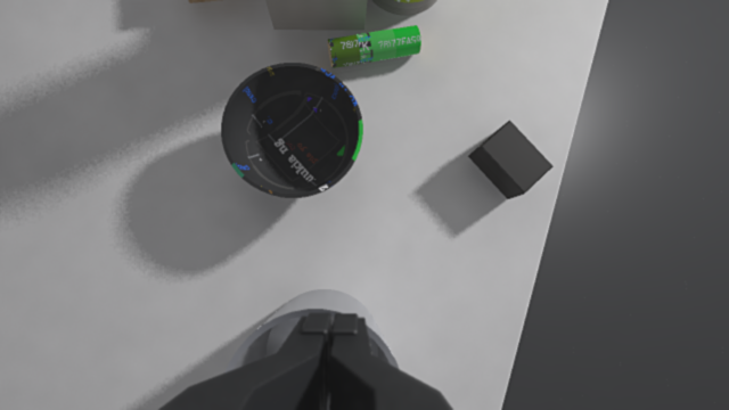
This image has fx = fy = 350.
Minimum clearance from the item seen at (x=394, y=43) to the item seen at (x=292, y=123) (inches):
1
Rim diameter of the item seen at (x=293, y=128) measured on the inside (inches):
3
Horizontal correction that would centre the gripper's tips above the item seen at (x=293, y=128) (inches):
5
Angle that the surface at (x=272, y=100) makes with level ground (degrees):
54
